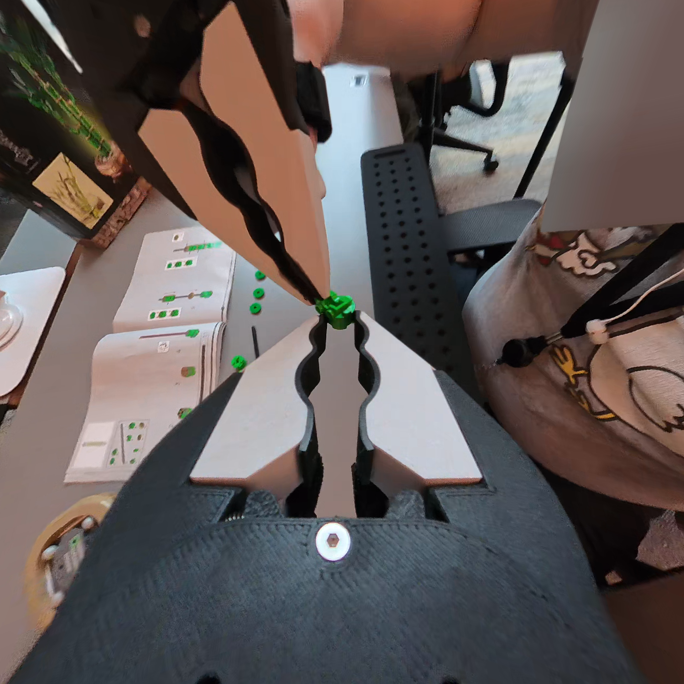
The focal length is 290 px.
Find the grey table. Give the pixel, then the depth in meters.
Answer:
(344, 148), 0.509 meters

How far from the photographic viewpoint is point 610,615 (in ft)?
0.951

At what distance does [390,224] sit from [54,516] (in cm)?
53.9

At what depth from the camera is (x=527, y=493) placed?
0.061 m

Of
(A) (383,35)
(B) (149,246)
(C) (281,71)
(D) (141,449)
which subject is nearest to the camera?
(C) (281,71)

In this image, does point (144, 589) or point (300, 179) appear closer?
point (144, 589)

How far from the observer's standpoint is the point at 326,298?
135mm

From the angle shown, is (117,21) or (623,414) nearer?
(117,21)

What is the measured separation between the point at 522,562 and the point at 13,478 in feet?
1.792

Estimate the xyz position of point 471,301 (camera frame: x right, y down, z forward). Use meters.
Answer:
(0.180, -0.056, 0.400)

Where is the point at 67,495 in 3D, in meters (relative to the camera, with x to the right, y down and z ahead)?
(-0.320, 0.179, 0.335)

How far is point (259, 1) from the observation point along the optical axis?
90mm

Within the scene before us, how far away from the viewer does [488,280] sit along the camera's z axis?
1.256ft

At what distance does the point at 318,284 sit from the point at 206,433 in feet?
0.256

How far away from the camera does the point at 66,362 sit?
41.3 centimetres

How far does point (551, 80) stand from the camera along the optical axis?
1552mm

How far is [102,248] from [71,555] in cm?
46.3

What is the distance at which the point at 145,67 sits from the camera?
10.9 centimetres
